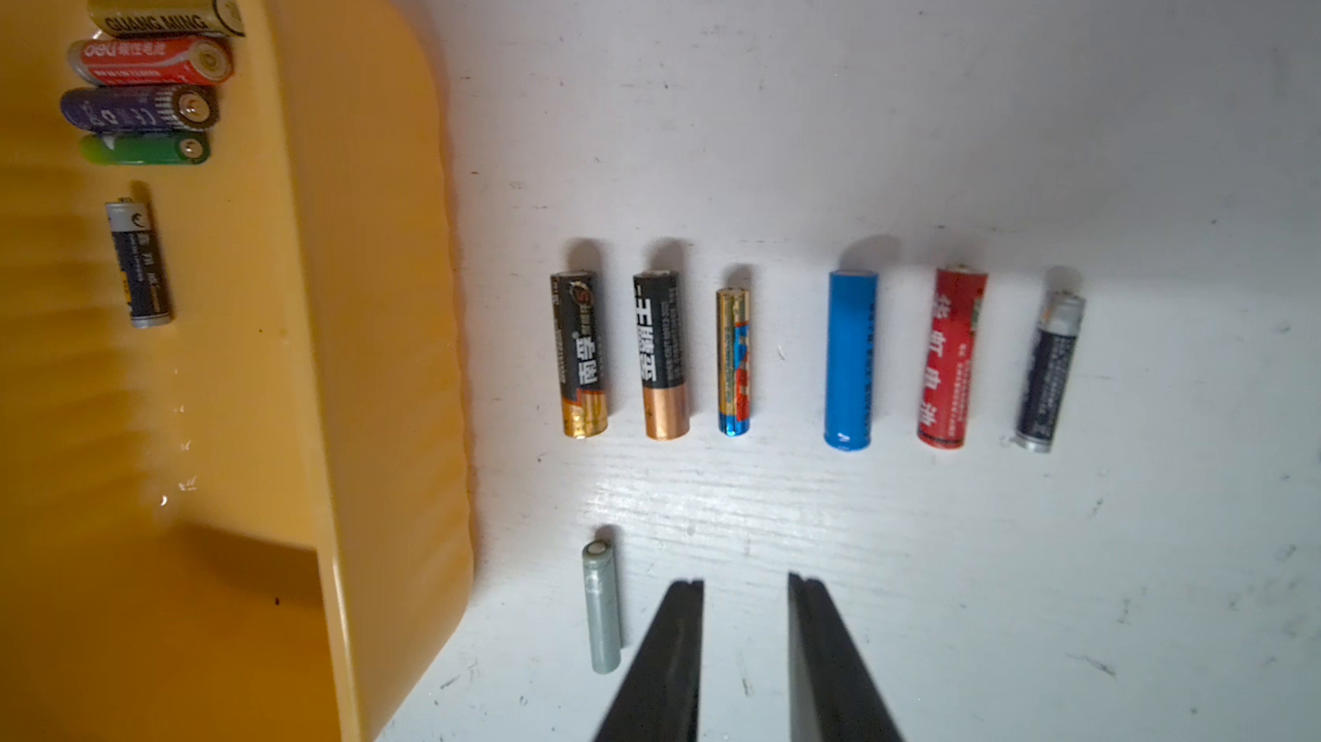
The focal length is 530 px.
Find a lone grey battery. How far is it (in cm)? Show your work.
Position in the image: (601, 605)
Edge pixels: (597, 536), (608, 672)
Apparent size = sqrt((608 - 597)^2 + (672 - 536)^2) = 136 px
Actual size ≈ 4.5 cm
Depth = focal length * actual size / apparent size = 530 * 4.5 / 136 = 17.5 cm
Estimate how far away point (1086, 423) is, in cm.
15.3
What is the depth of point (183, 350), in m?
0.200
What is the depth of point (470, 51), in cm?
16.3
